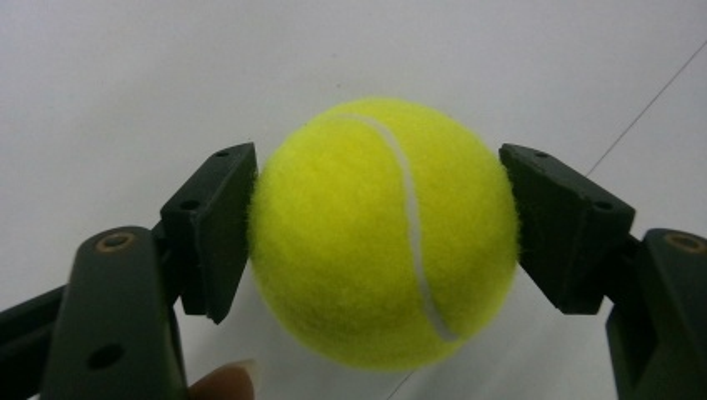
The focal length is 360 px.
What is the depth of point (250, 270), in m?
0.13
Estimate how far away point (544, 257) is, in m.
0.09
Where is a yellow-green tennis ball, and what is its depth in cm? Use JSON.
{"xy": [384, 219], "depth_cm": 7.7}
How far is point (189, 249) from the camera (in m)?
0.07
